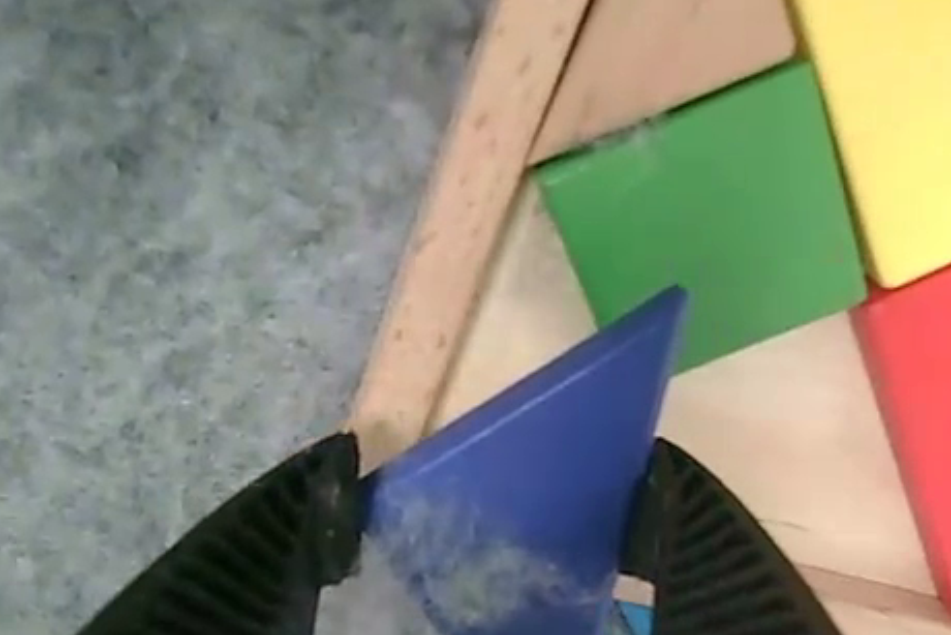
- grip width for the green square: 37 mm
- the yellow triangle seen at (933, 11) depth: 113 mm
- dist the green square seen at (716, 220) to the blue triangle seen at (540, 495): 43 mm
